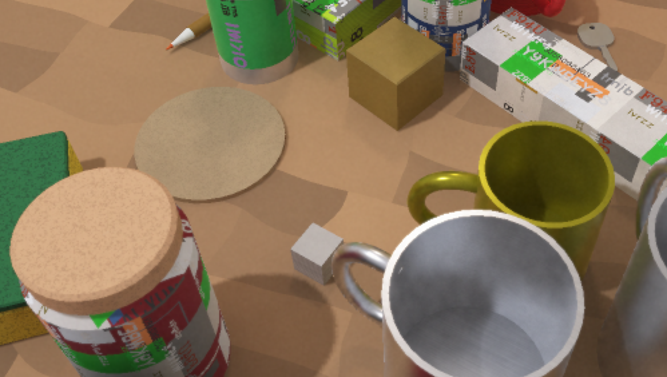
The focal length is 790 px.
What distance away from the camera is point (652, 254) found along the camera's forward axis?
323 mm

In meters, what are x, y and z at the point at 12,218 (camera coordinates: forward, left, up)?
(0.454, 0.173, -0.016)

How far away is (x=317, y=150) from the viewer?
517mm

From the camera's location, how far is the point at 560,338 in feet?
1.229

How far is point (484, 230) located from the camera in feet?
1.235

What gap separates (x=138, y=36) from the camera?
1.946 feet

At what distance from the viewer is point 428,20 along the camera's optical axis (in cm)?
52.0

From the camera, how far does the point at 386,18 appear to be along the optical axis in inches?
23.05

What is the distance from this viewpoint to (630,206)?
0.474m
